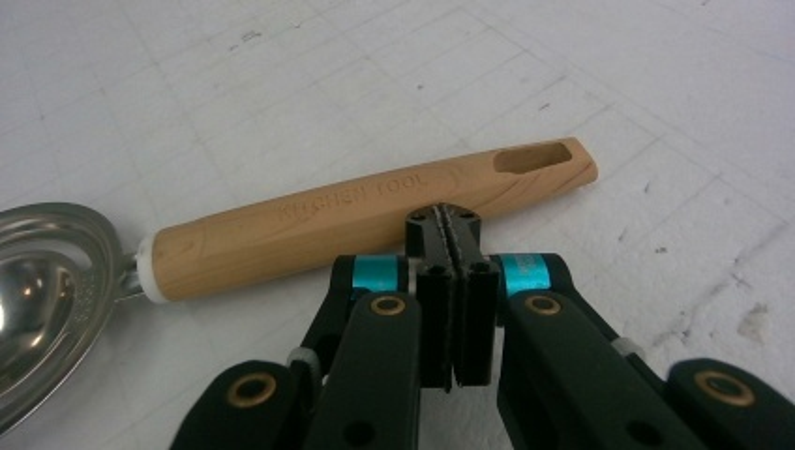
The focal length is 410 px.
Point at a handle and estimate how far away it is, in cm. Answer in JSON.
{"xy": [375, 212], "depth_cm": 9.3}
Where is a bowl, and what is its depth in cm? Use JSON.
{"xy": [36, 300], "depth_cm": 10.9}
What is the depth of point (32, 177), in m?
0.145
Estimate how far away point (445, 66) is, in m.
0.152
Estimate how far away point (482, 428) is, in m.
0.089
